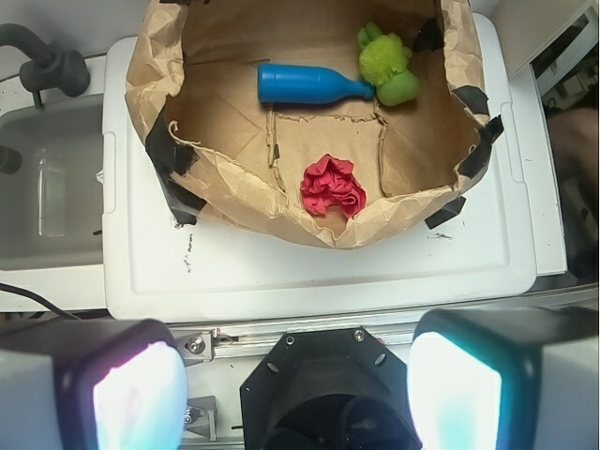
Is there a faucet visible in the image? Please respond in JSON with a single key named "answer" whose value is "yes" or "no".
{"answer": "yes"}
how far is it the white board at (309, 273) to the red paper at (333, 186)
82 mm
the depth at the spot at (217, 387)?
275 mm
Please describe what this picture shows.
The picture shows an open brown paper container, patched with black tape and holding a few colourful objects, resting on a white surface beside a grey sink, with parts of a gripper visible at the bottom edge.
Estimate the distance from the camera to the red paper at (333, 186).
256 mm
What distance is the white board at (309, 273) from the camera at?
283 mm
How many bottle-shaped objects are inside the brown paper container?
There is one bottle-shaped object inside the brown paper container.
